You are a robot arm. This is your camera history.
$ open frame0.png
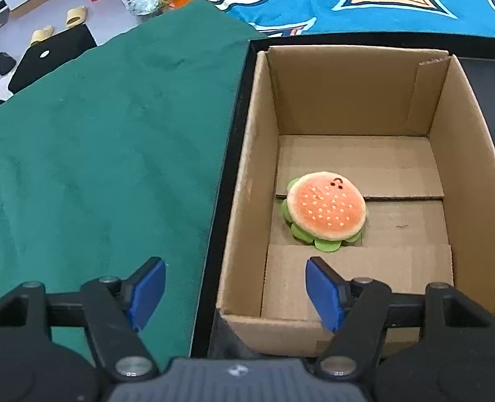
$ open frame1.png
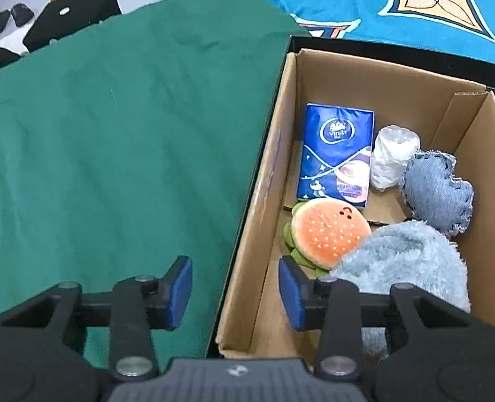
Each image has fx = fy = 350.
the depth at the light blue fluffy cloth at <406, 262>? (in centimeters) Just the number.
14.6
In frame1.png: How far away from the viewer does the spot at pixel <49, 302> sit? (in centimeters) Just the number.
8.3
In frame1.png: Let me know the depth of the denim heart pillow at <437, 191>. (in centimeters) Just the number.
19.7
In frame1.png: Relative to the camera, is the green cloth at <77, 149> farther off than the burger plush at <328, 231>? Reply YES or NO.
YES
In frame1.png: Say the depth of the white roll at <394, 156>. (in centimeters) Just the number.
21.9
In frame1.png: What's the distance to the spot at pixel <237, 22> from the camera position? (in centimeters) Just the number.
38.3
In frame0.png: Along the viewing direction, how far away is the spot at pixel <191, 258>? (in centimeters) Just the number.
26.3
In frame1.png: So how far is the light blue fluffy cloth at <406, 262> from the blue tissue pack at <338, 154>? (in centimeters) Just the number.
9.8
